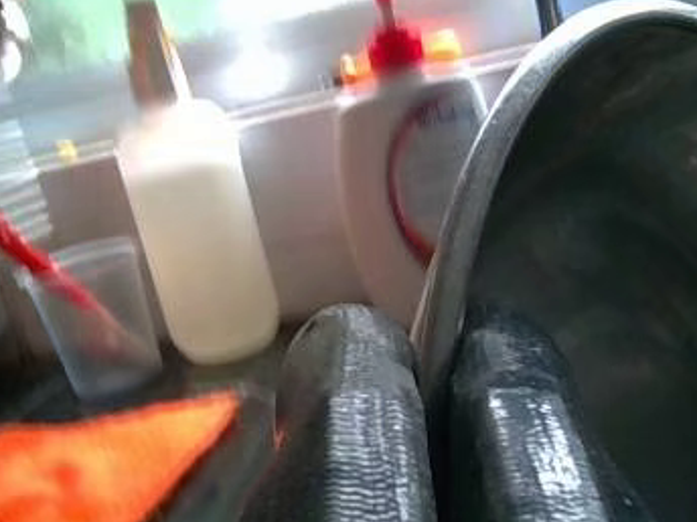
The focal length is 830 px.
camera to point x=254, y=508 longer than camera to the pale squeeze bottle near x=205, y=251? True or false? false
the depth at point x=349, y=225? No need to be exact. 43 cm
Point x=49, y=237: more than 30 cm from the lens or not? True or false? true
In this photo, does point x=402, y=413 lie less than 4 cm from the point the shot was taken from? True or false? false
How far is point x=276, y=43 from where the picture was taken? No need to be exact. 56 cm
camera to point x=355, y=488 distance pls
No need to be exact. 6 cm
